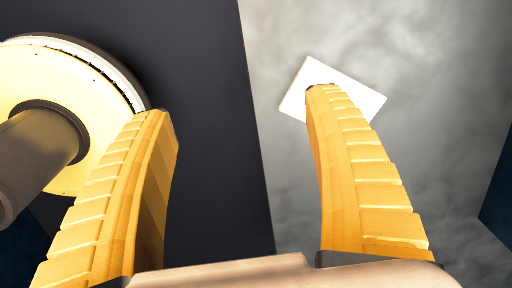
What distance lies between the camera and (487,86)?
13.18 inches

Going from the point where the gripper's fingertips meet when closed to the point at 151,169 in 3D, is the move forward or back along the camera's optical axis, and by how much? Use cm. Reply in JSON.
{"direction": "back", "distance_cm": 5.3}

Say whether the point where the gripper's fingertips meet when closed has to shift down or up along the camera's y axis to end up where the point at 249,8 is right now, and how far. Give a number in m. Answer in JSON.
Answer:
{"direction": "up", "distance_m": 0.124}

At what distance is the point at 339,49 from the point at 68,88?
65.8 cm

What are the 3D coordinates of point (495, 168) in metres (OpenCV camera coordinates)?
(0.344, 0.035, 0.396)

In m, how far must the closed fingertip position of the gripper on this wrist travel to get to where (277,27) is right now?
0.169

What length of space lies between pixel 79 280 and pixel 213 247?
139.5 centimetres

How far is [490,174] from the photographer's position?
1.323 feet

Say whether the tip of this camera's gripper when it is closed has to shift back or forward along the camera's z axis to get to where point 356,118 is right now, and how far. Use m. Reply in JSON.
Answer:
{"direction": "back", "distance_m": 0.051}

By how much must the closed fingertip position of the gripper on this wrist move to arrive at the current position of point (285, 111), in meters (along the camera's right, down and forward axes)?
(0.046, -0.024, 0.163)

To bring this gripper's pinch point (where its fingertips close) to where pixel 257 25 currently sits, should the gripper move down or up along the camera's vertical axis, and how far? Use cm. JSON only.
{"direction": "up", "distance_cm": 11.0}

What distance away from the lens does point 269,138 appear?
35.9 cm

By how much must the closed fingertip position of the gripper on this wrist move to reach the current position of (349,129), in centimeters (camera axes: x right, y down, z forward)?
(4.7, 0.9, -5.9)

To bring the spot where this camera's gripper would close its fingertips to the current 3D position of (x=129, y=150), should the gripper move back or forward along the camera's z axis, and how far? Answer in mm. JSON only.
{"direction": "back", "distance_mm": 47}

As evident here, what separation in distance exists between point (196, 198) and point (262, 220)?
32.3 centimetres

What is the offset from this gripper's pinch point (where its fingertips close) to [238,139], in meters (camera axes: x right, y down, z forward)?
(-0.057, -0.003, 0.899)

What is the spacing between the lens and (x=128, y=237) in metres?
0.078

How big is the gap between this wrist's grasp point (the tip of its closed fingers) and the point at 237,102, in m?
0.836

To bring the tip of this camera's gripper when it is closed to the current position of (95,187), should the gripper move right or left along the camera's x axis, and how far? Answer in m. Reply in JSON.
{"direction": "left", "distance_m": 0.047}

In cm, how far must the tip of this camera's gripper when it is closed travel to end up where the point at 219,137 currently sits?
90.1
